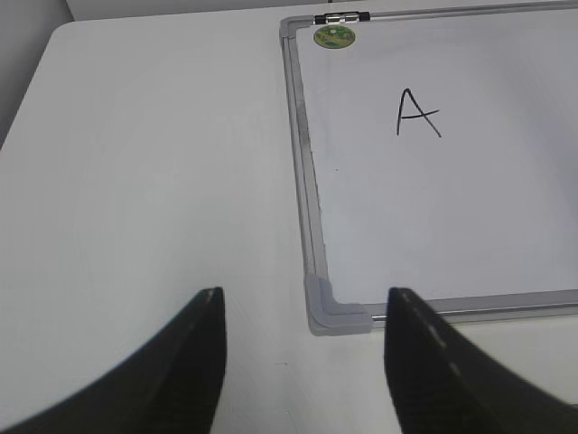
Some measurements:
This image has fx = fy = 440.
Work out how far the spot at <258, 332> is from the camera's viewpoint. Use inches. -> Roughly 13.5 inches.
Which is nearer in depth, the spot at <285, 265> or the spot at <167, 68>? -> It's the spot at <285, 265>.
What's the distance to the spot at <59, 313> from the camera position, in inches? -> Its depth is about 14.1 inches.
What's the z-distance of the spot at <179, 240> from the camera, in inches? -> Roughly 15.7 inches.
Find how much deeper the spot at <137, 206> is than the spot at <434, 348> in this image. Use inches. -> Around 13.3 inches, I think.
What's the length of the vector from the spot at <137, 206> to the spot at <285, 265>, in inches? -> About 6.1 inches.
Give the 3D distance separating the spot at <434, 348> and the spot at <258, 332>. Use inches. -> Estimated: 10.8 inches.
